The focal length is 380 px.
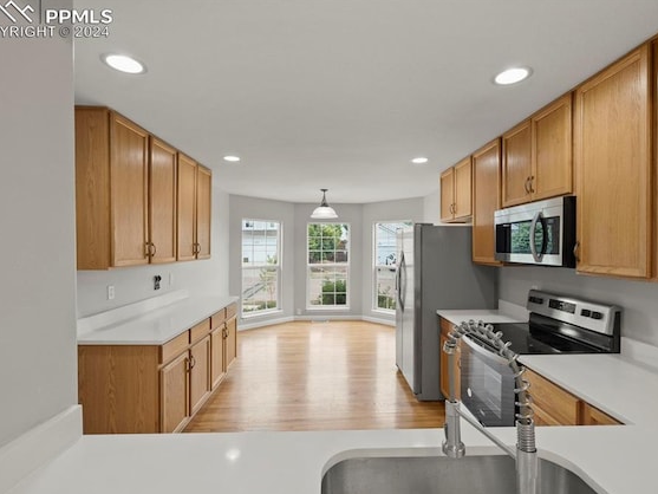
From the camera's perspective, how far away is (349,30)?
150 cm

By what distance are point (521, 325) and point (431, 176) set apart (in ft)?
7.15

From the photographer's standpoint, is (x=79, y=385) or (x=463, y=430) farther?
(x=79, y=385)

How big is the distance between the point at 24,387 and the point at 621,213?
2241 millimetres

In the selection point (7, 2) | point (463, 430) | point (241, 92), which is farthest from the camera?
point (241, 92)

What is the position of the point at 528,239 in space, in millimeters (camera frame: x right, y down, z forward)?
(1271, -49, 2373)

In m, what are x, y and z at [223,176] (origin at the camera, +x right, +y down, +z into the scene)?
(-1.27, -0.85, 4.66)

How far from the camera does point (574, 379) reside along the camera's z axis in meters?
1.68

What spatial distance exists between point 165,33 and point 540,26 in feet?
4.84

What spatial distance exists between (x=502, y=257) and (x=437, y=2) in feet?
6.27

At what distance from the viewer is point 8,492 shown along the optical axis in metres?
0.85

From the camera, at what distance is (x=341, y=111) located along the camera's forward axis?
239 cm

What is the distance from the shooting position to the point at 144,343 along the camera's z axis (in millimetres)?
2437

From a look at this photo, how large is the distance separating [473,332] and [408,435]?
409mm

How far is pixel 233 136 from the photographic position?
296 cm

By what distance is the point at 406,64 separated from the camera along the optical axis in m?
1.77

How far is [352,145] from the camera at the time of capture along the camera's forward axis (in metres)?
3.19

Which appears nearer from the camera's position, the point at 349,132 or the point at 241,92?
the point at 241,92

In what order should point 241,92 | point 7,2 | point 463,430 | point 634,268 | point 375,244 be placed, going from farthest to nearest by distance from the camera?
point 375,244 → point 241,92 → point 634,268 → point 463,430 → point 7,2

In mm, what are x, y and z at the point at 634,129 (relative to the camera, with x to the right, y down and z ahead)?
(1339, -514, 1616)

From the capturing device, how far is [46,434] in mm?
969

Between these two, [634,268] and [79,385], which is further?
[79,385]

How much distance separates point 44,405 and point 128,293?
2.52 m
